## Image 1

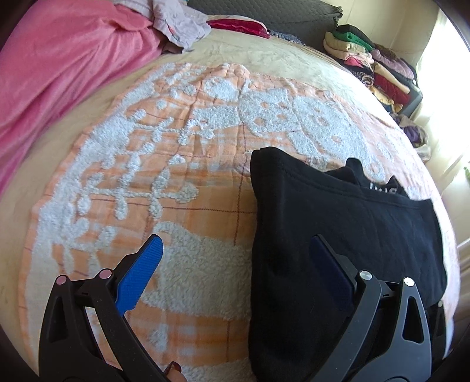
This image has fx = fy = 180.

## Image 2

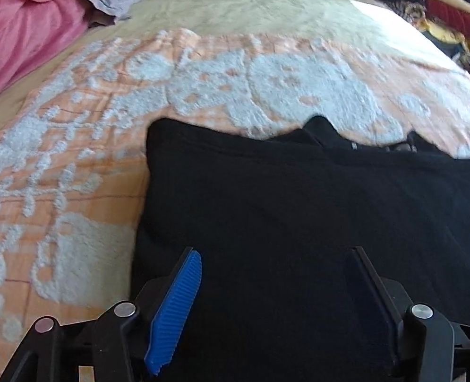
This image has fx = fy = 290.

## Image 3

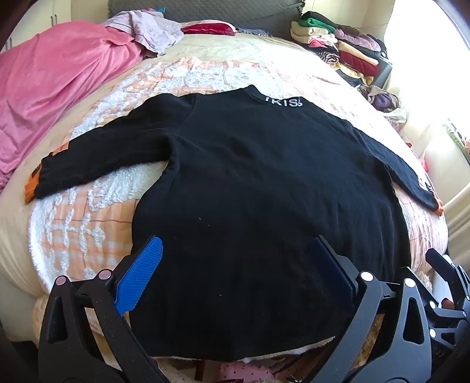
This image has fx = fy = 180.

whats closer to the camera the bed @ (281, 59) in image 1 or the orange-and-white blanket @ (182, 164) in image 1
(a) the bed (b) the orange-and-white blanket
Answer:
b
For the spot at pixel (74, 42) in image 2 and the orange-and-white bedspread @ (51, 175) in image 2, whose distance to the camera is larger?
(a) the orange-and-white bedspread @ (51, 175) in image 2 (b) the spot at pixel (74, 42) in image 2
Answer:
b
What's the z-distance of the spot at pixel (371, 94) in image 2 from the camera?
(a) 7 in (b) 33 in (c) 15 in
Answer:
c
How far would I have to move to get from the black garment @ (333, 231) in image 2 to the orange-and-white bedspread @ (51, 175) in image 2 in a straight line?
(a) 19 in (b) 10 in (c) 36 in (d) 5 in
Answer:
b
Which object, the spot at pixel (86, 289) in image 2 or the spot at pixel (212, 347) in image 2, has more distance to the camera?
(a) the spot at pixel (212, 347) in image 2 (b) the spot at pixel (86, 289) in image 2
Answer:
b
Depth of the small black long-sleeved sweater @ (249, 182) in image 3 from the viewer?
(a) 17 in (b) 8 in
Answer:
b
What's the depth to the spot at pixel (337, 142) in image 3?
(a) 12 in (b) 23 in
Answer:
a
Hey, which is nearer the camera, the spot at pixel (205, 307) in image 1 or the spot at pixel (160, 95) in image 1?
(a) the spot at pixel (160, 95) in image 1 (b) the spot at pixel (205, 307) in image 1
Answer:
b
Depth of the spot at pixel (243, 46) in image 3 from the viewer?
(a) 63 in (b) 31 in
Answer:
b
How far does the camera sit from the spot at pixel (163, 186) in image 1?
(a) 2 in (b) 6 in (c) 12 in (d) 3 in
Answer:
b
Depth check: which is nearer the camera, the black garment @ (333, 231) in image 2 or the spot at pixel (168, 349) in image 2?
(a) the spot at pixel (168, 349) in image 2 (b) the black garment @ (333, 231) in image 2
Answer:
a
